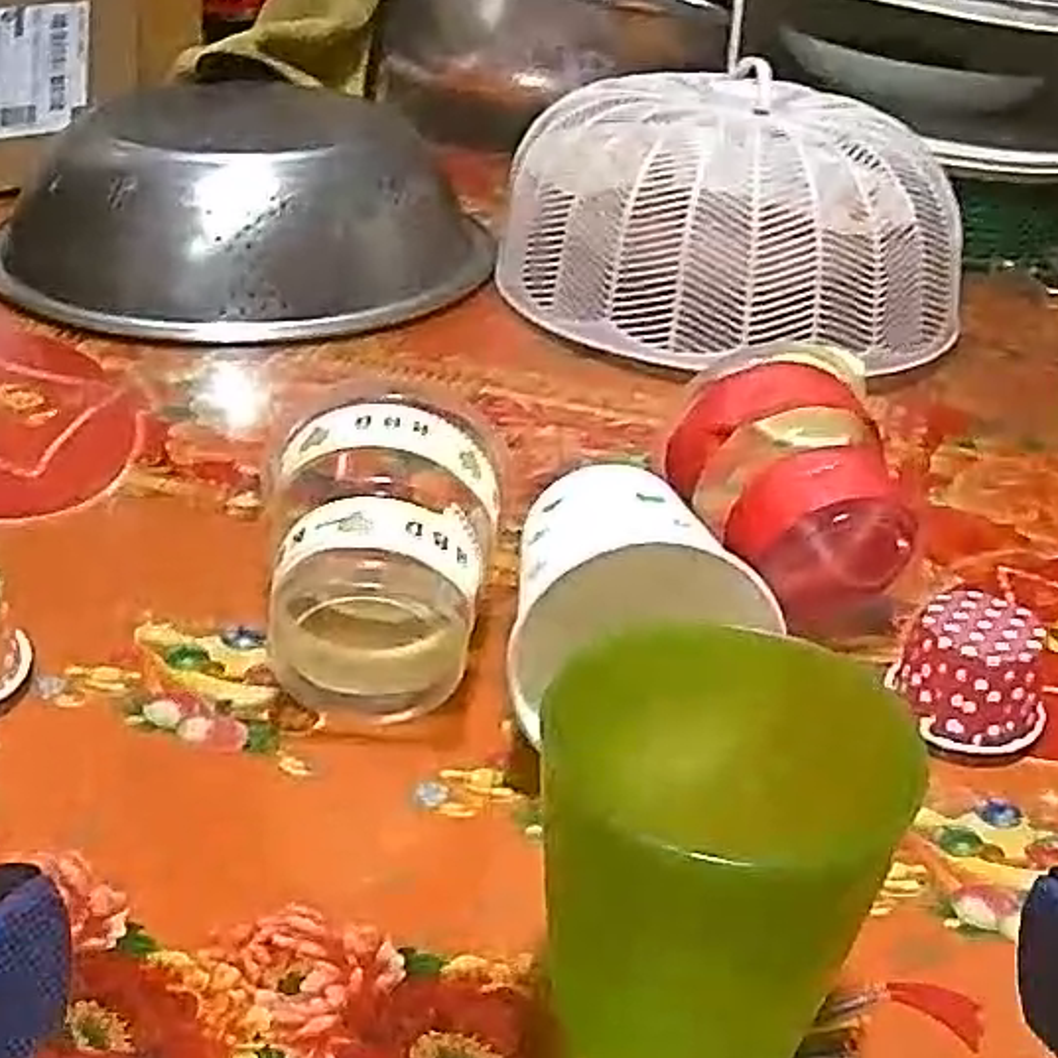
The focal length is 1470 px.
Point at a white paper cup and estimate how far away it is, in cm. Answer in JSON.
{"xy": [633, 576], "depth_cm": 36.3}
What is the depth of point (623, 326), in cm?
63.0
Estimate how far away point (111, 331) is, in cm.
62.3
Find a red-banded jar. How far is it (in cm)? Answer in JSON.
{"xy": [791, 467], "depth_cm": 43.7}
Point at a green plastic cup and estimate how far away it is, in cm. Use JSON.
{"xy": [722, 881], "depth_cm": 24.8}
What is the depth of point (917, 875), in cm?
37.0
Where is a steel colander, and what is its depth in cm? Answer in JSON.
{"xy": [239, 211], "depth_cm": 63.9}
